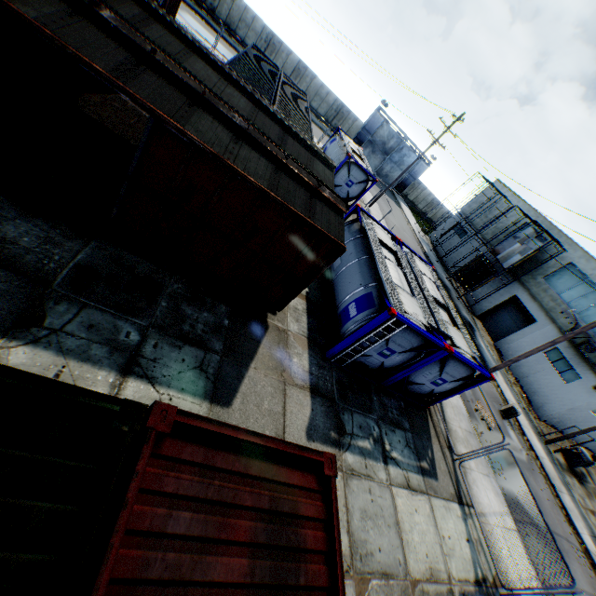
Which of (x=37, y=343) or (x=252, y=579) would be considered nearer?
(x=252, y=579)

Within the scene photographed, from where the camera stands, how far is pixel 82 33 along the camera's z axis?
17.7 feet

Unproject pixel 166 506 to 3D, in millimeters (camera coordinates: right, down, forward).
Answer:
(-1225, 1934, 2770)

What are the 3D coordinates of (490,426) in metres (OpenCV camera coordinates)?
(10.61, 7.06, 16.44)

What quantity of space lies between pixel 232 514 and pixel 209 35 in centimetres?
3814

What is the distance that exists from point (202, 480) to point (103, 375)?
3.82m

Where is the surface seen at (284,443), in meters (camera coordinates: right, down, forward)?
(-0.17, 1.86, 3.81)

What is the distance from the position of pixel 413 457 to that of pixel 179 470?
9.73 meters

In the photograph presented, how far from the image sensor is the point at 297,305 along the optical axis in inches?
442

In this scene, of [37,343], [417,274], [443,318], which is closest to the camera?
[37,343]

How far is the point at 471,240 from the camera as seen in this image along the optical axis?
35375mm

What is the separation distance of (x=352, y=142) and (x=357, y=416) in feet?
76.2

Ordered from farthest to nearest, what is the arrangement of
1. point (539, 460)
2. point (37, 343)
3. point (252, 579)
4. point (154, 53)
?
1. point (539, 460)
2. point (154, 53)
3. point (37, 343)
4. point (252, 579)

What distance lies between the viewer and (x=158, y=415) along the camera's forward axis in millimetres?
3057

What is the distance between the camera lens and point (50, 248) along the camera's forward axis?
21.3 feet

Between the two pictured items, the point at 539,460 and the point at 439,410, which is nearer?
the point at 439,410

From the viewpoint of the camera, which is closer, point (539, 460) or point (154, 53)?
point (154, 53)

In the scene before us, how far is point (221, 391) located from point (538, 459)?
69.6 ft

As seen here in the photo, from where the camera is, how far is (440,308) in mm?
13125

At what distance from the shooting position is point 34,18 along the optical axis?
4.86m

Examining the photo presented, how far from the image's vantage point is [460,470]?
11.4m

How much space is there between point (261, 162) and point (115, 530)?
7073mm

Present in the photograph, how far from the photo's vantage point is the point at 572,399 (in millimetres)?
21797
